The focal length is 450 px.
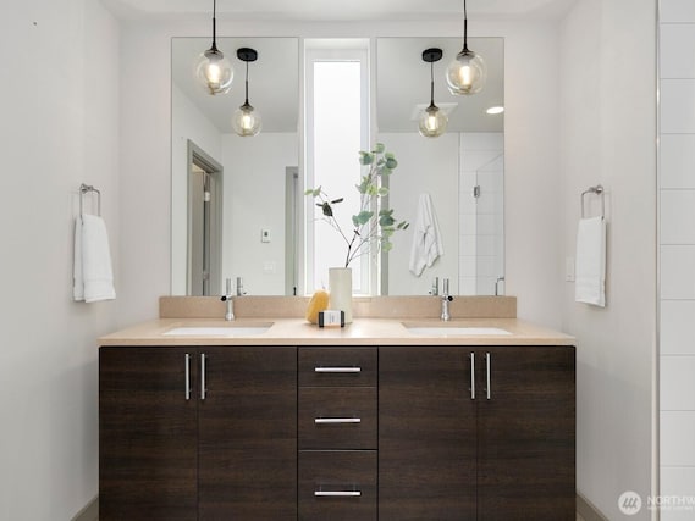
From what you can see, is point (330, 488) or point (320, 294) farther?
point (320, 294)

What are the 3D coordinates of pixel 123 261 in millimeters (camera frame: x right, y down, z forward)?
(-1176, 6, 2346)

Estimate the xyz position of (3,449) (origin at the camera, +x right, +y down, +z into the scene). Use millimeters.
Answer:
(-1162, 638, 1498)

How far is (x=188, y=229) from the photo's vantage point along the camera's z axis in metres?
2.38

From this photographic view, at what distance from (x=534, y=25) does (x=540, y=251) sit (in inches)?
47.2

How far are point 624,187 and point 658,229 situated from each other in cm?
26

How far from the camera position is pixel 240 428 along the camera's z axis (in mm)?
1736

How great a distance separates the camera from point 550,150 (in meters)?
2.38

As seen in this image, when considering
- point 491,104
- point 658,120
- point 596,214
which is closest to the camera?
point 658,120

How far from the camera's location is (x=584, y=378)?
2131mm

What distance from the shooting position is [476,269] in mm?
2390

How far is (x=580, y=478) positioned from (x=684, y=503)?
56 cm

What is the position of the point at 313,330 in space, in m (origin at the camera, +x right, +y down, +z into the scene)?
(-0.15, 0.30, 1.96)

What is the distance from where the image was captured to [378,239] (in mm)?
2411

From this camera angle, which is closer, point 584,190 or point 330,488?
point 330,488

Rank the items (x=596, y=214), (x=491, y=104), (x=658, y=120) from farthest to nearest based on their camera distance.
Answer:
(x=491, y=104), (x=596, y=214), (x=658, y=120)

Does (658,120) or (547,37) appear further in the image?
(547,37)

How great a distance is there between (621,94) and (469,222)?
0.86 meters

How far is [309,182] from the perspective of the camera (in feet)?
8.03

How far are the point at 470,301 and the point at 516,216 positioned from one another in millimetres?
514

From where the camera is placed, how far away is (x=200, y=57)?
2027mm

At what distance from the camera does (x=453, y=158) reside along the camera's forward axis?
7.87 feet

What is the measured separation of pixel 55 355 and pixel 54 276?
1.05 ft
